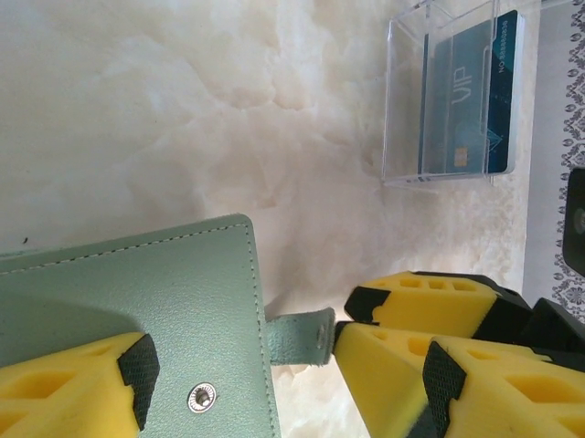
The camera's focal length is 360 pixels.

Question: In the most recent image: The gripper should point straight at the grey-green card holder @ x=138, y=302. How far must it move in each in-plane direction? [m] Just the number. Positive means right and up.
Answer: (-0.039, 0.013)

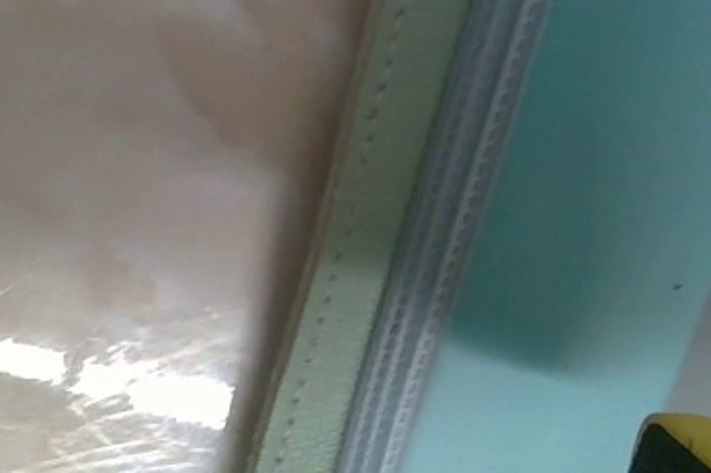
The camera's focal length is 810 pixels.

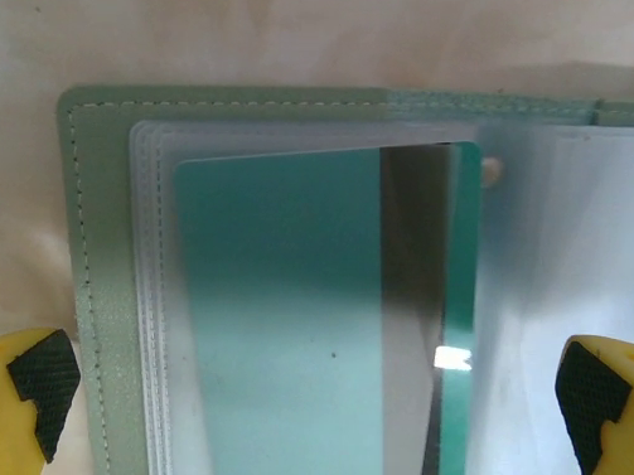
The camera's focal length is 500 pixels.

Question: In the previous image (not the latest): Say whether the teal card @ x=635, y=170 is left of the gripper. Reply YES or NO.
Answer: NO

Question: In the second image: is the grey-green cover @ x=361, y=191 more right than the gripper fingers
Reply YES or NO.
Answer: YES

